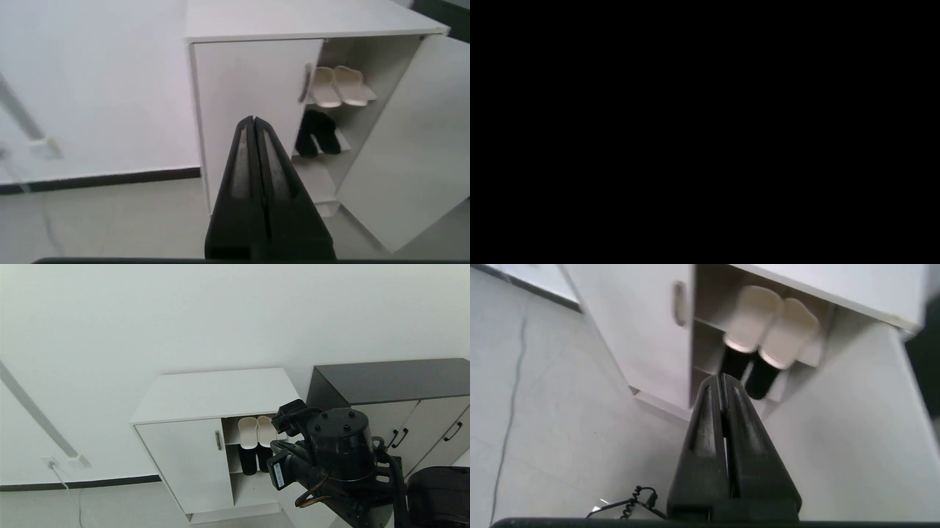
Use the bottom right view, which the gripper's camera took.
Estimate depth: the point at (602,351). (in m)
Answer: approx. 1.124 metres
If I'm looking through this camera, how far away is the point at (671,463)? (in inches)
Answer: approx. 38.2 inches
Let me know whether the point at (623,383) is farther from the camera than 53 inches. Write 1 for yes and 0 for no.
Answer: 0
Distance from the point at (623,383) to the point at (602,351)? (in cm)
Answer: approx. 19.6 centimetres
